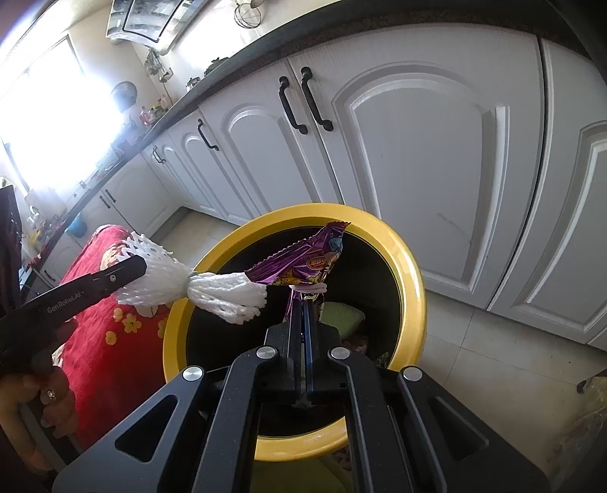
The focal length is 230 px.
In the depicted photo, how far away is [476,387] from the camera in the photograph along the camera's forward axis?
15.06 inches

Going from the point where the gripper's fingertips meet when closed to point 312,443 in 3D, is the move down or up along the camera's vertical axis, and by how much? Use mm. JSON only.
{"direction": "down", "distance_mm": 88}

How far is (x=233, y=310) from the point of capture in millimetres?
145

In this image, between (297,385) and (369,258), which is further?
(369,258)

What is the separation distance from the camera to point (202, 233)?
4.668 ft

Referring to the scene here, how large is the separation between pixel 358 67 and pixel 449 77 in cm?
13.1

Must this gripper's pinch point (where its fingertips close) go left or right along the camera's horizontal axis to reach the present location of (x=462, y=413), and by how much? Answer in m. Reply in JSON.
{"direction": "right", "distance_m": 0.047}

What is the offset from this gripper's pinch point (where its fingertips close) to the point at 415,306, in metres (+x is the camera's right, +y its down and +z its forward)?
(0.080, 0.005, 0.019)

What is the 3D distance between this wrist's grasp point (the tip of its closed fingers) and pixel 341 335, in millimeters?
226

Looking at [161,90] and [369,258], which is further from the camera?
[161,90]

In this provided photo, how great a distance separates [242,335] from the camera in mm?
307

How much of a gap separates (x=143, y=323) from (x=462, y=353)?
688 mm

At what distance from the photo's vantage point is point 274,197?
2.316 ft

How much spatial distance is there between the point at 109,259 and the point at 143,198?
1.52 m

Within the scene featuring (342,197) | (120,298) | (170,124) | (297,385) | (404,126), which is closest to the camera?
(297,385)

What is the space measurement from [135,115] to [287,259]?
7.945 feet

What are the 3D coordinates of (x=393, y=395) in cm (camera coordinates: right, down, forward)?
(3.2, 5.1, 6.5)

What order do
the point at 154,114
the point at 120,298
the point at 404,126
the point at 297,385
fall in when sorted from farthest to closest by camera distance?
the point at 154,114, the point at 404,126, the point at 120,298, the point at 297,385

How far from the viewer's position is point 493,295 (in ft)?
1.28

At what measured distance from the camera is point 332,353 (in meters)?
0.08

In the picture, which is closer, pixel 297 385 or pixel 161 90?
pixel 297 385

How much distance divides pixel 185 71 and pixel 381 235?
1873 millimetres

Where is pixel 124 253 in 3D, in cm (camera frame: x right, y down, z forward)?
(-15.6, 0.4, 16.1)

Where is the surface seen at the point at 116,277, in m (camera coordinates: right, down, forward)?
(-0.139, 0.021, 0.133)

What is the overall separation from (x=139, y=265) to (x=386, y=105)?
36.3 centimetres

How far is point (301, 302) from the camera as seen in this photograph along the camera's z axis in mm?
119

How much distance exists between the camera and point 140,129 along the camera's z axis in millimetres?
1552
